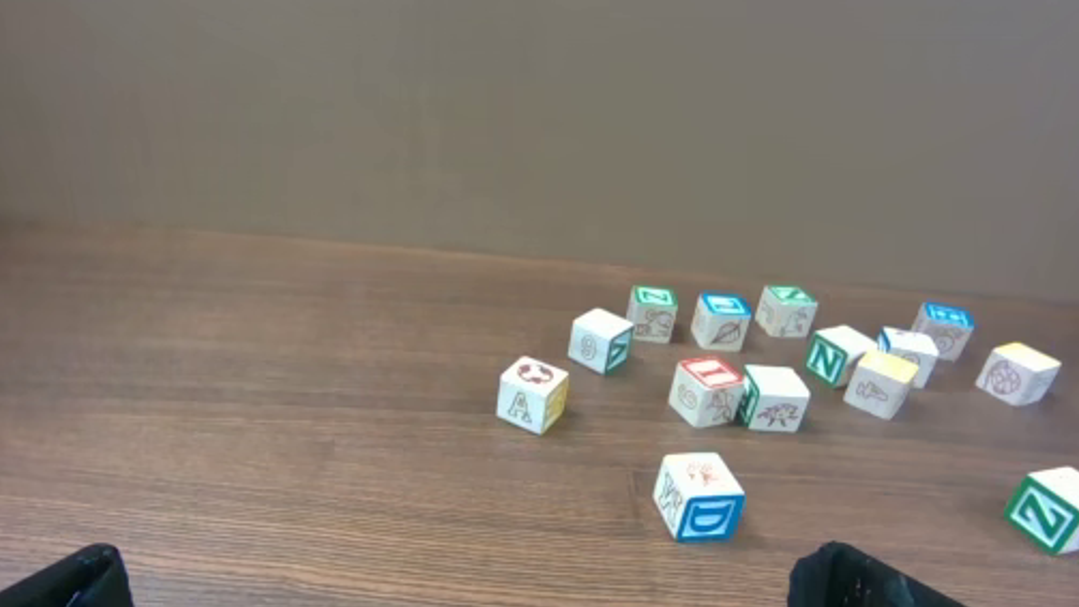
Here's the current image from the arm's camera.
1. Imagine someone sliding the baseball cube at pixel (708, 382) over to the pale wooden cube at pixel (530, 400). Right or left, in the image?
Left
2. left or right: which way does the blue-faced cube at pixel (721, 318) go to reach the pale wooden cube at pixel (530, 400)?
Left
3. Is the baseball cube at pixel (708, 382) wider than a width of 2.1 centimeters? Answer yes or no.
Yes
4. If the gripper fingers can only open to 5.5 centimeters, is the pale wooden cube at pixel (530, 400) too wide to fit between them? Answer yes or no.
No
